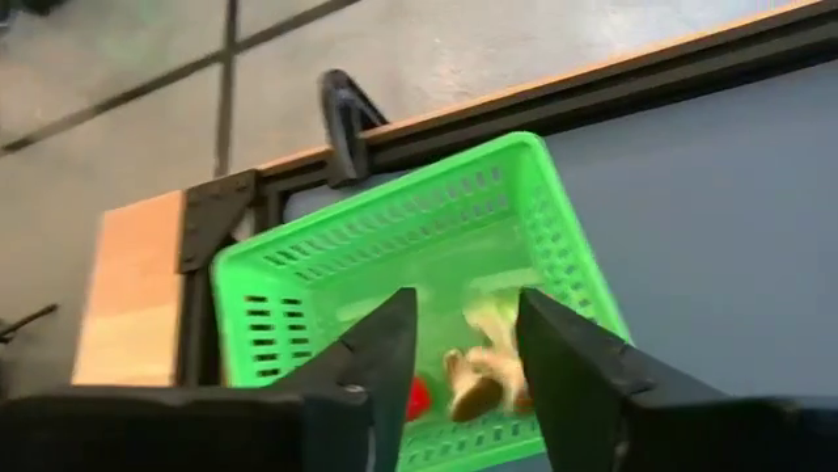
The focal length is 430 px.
Q1. remaining gripper advance to the green basket located at (418, 268)? Answer in cm. No need to be exact.
A1. ~11cm

Q2. The green basket located at (418, 268): left or right of the hand?
A2. left

